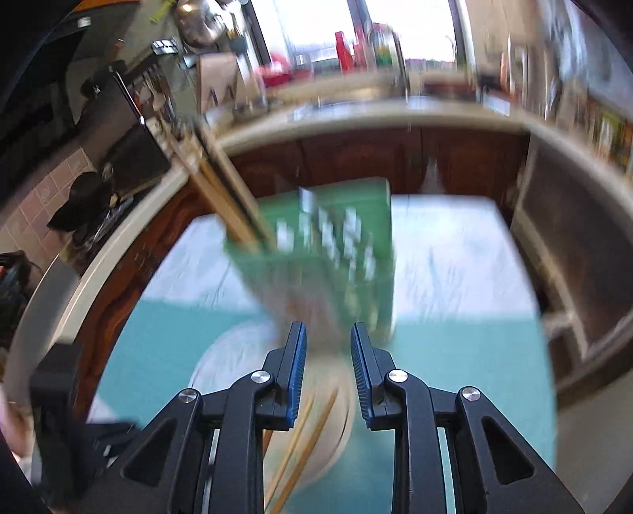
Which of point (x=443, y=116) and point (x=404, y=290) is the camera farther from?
point (x=443, y=116)
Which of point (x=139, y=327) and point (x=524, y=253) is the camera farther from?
point (x=524, y=253)
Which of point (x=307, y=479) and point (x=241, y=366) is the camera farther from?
point (x=241, y=366)
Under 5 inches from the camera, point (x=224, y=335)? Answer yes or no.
no
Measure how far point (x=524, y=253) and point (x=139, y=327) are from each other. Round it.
around 41 inches
